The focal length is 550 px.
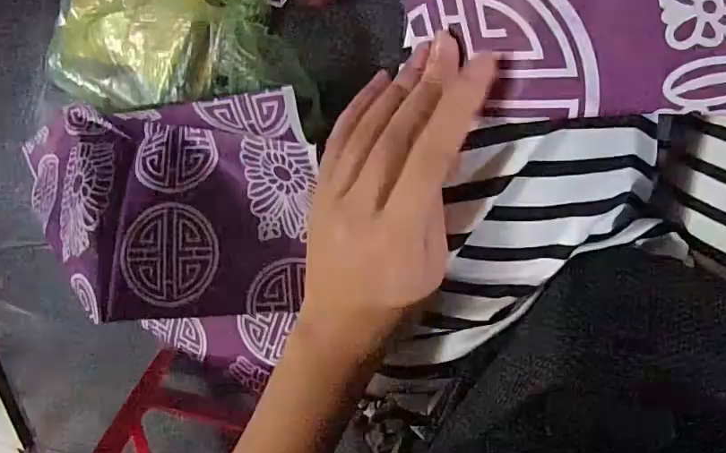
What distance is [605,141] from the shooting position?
0.249 metres

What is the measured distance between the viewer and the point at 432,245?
25.7 centimetres

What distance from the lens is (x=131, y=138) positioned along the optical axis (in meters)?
0.710

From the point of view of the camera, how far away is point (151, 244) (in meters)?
0.689

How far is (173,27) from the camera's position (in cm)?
64.2

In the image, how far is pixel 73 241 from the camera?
70.6cm

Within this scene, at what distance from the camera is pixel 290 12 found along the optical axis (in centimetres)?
65.3

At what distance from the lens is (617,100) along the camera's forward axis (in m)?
0.201

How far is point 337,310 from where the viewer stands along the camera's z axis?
267mm
